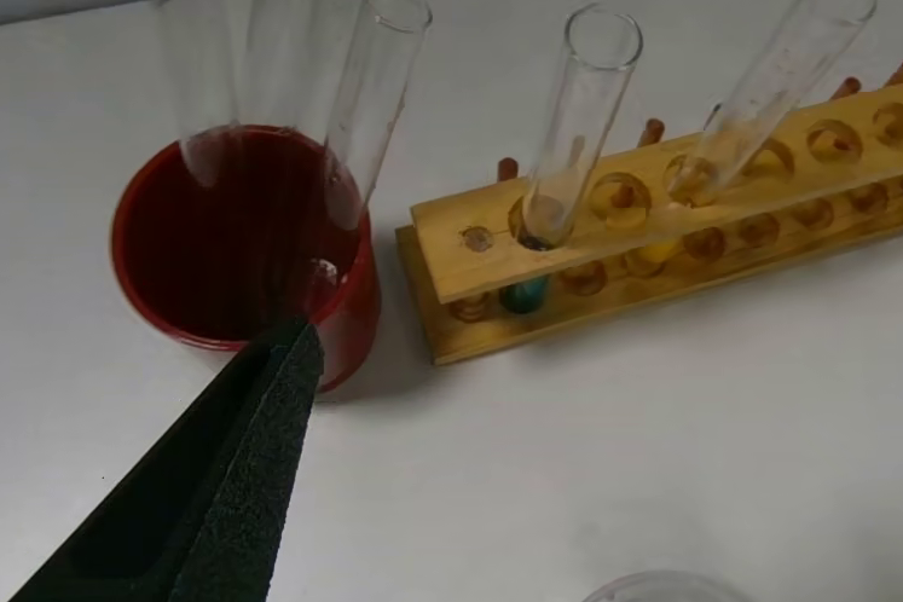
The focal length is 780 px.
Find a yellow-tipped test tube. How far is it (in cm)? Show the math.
Pixel: (762, 96)
Edges: (746, 72), (796, 107)
Apparent span = √((796 - 746)² + (107 - 72)²) = 61 px
Actual span ≈ 1.8 cm
Distance = focal length · actual span / apparent span = 780 · 1.8 / 61 = 23.0 cm
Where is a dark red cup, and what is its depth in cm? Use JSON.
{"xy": [242, 241], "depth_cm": 29.8}
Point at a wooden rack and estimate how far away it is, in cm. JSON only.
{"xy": [858, 155], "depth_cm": 29.9}
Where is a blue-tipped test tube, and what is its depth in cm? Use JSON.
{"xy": [568, 143], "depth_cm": 21.6}
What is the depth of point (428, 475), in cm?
33.1
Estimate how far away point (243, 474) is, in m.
0.091
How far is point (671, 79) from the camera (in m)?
0.401
